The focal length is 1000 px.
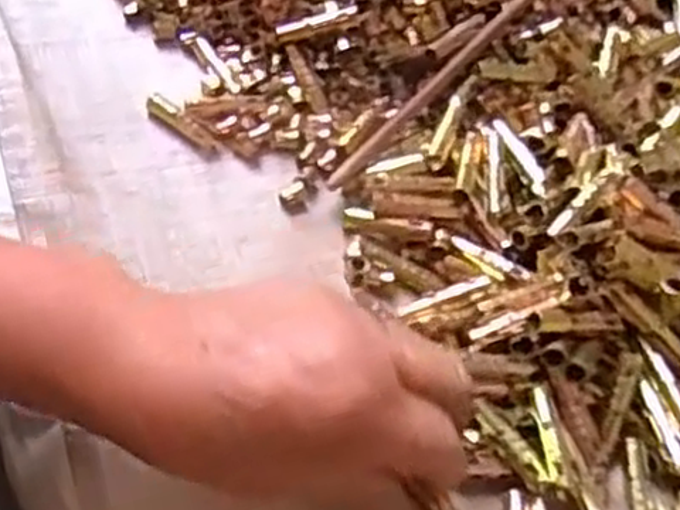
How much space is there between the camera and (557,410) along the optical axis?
0.42 metres

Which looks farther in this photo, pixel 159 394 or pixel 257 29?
pixel 257 29

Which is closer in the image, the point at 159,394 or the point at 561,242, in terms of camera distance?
the point at 159,394

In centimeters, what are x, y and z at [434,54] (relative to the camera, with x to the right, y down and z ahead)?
(4.5, -9.9, 49.8)

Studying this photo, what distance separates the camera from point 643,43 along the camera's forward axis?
566mm

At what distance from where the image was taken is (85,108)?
0.46 m

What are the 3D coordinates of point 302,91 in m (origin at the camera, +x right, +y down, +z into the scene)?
(-0.019, -0.081, 0.494)

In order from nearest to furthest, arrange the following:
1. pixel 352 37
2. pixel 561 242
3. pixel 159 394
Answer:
1. pixel 159 394
2. pixel 561 242
3. pixel 352 37

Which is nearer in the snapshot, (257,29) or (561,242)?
(561,242)

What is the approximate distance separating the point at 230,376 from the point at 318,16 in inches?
9.59

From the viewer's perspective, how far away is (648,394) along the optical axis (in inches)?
16.69

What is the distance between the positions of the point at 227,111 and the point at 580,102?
17.1 cm

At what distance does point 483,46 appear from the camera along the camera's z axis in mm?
505

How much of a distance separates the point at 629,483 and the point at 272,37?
25.5 centimetres

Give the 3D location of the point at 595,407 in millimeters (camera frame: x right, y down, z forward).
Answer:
(100, 60, 432)

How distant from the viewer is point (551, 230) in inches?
17.48

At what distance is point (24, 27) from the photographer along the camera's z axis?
477 mm

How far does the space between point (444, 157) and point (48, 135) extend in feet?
0.59

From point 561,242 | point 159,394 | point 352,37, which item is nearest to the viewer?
point 159,394

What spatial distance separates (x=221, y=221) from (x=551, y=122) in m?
0.17

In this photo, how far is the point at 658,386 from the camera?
42.9 centimetres

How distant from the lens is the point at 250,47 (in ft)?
1.63

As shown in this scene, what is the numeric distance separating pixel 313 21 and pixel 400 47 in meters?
0.04
